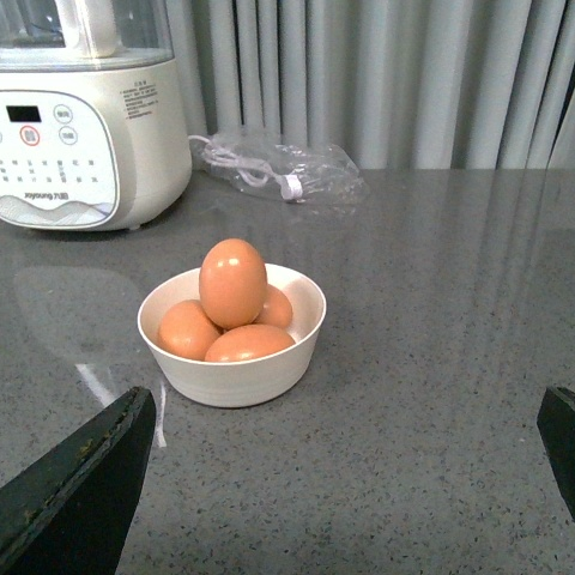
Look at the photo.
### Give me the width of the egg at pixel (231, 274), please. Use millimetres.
Around 40mm across.

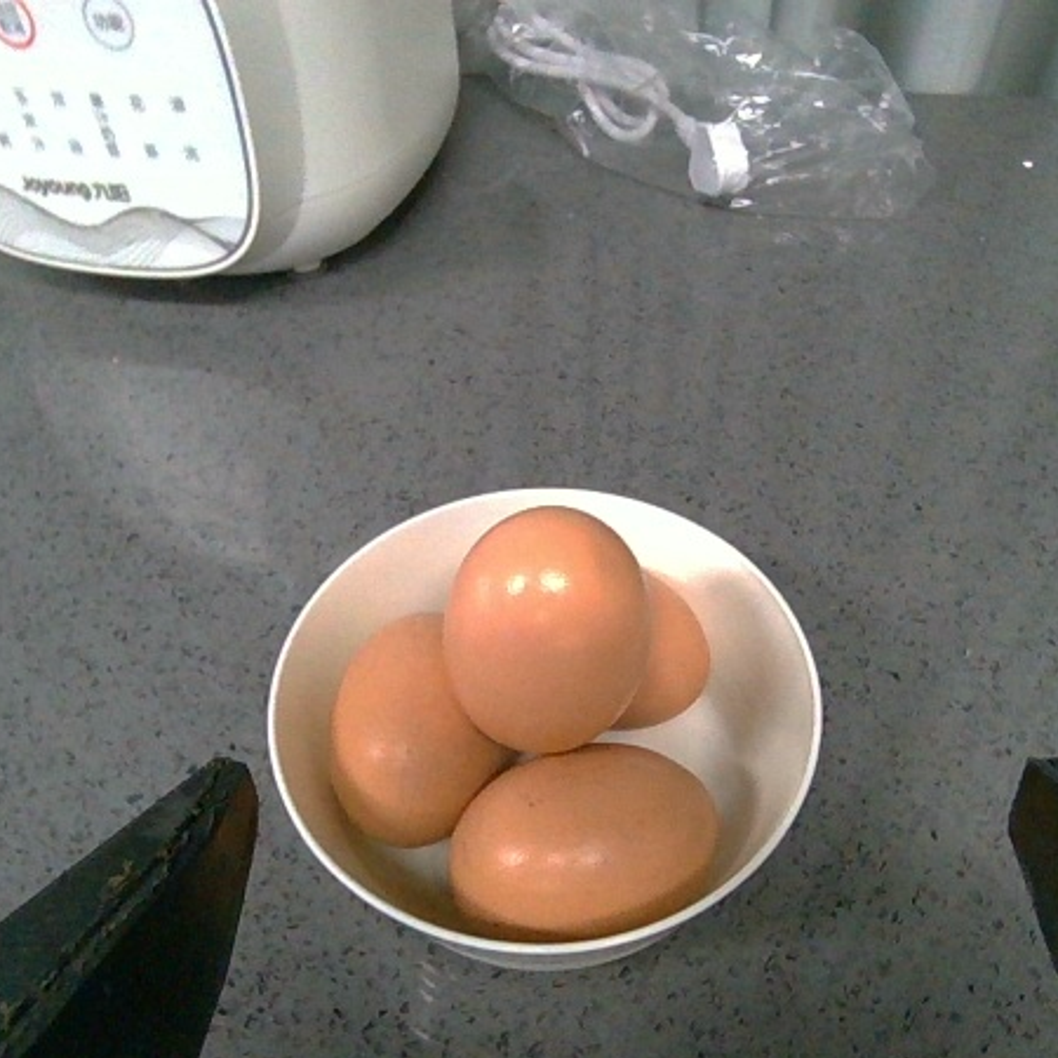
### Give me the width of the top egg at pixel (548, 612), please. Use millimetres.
Around 39mm across.

